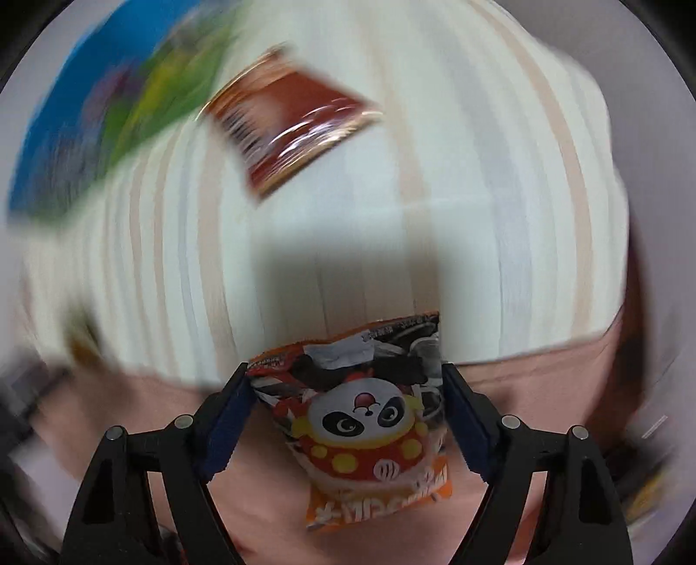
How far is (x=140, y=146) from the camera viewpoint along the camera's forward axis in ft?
0.475

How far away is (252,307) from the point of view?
0.128 metres

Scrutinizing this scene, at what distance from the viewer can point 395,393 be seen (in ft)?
0.314

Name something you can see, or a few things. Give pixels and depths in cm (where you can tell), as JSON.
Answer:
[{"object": "brown packet", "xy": [291, 117], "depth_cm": 12.1}, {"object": "box", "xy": [87, 108]}, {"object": "orange panda snack bag", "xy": [368, 417], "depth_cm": 9.4}]

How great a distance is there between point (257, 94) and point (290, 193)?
3.25 inches

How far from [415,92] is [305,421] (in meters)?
0.169

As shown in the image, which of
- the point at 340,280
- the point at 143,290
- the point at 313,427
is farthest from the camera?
the point at 143,290

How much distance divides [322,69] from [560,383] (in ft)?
0.763

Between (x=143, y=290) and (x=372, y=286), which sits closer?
(x=372, y=286)

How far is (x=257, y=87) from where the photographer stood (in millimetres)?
127

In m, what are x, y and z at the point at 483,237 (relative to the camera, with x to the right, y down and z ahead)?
(0.062, -0.026, 0.106)

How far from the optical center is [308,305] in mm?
124

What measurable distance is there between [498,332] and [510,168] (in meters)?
0.080

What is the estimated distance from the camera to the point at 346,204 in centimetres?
11.7

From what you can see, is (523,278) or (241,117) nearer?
(523,278)

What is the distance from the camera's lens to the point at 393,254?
114 millimetres

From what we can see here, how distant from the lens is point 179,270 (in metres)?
0.140

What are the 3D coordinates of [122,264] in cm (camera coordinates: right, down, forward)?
(-18.2, -2.6, 16.1)
